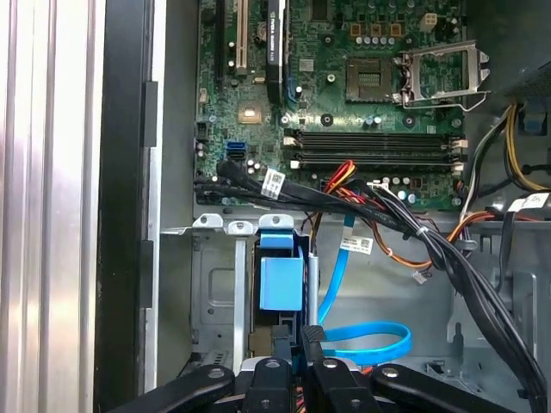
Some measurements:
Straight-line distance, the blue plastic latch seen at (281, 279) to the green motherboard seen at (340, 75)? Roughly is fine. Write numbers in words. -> Nine inches.
